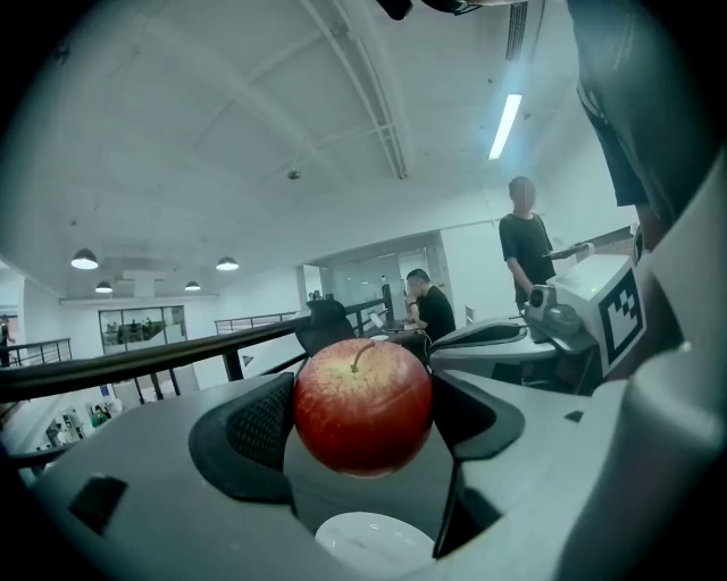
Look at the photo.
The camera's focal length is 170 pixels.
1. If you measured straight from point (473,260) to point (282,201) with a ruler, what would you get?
4.09 metres
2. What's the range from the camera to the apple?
0.08 metres
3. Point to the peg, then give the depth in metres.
not in the image
